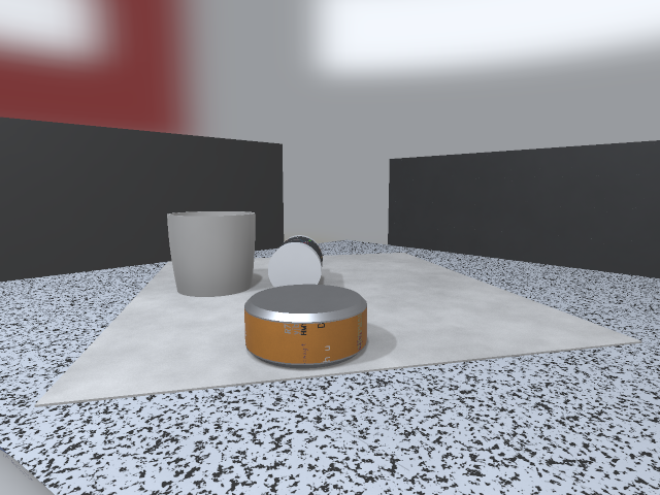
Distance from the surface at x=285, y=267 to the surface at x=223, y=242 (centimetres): 6.7
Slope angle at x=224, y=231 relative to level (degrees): 88
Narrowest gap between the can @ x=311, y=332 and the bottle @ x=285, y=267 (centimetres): 8.8
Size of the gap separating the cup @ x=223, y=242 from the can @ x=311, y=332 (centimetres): 11.6
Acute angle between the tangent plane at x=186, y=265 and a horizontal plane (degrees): 85
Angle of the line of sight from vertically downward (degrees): 82
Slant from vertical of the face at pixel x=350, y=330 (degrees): 0
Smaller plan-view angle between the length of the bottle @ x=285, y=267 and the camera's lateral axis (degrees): 90
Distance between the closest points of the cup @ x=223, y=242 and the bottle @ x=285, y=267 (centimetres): 2.2
